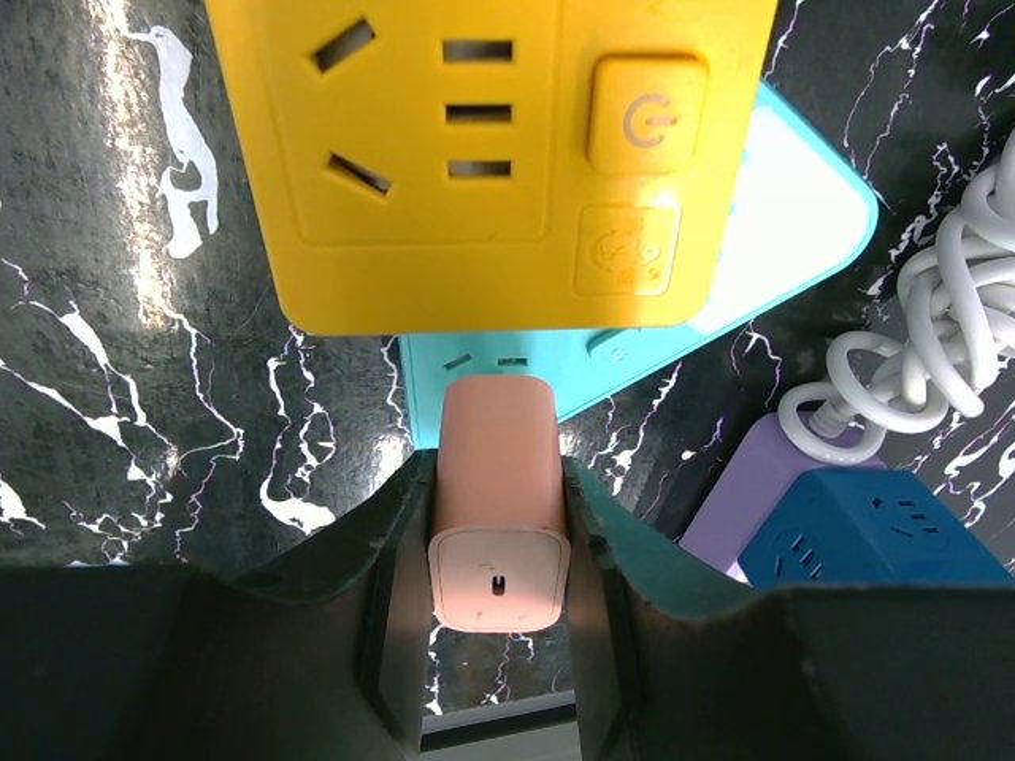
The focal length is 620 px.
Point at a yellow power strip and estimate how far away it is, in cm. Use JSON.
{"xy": [492, 165], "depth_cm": 7.2}
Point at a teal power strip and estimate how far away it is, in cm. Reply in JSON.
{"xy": [801, 222], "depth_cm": 14.4}
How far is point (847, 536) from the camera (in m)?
0.213
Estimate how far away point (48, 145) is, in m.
0.134
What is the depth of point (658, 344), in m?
0.163
